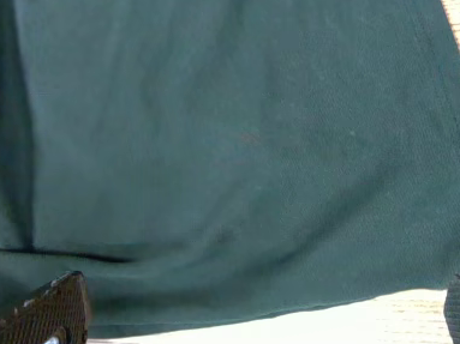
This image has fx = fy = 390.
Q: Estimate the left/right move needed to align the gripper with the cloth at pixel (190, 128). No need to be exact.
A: 63 millimetres left
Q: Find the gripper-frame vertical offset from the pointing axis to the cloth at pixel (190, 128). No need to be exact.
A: 31 millimetres down
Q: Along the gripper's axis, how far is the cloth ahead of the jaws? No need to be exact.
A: 188 millimetres
